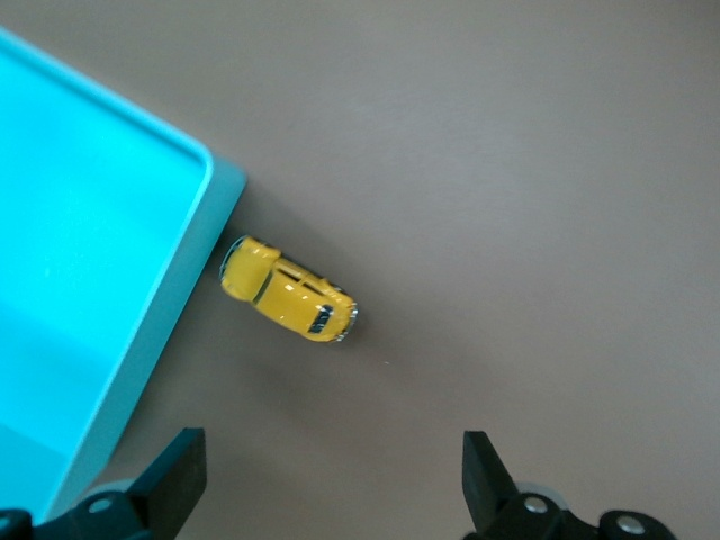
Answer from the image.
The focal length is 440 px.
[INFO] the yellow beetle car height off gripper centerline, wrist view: up 1.2in
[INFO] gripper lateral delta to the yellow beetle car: left 1.6in
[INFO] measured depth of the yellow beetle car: 12.7in
